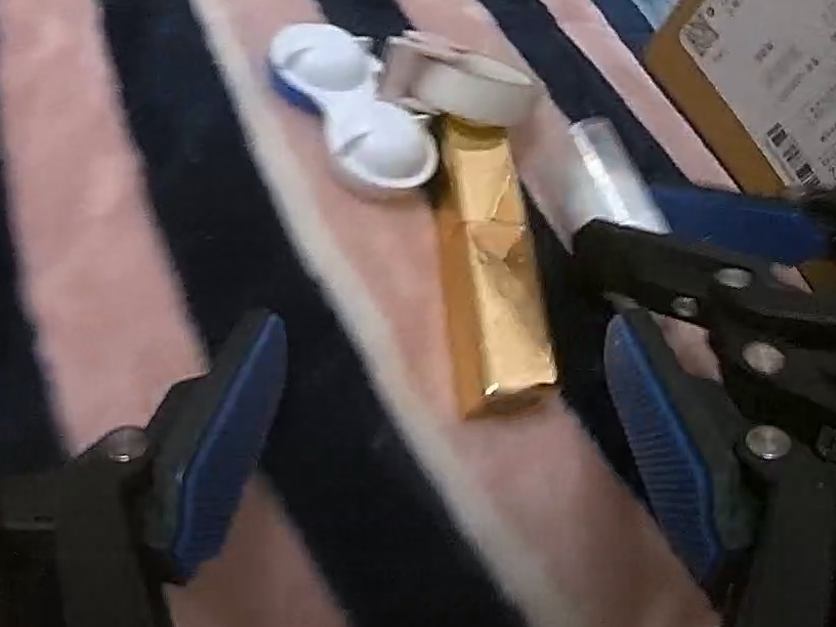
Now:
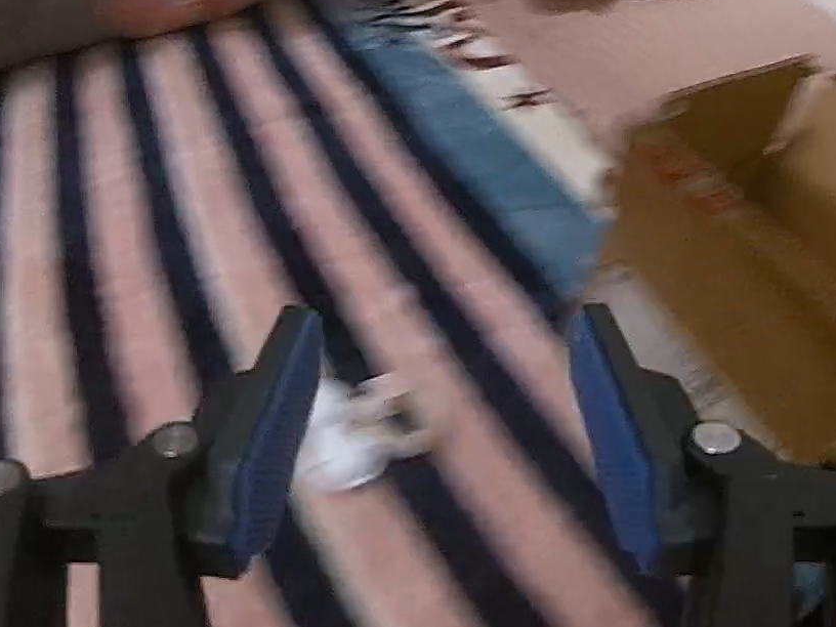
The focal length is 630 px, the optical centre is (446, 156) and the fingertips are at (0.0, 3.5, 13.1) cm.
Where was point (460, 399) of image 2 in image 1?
[526, 87]
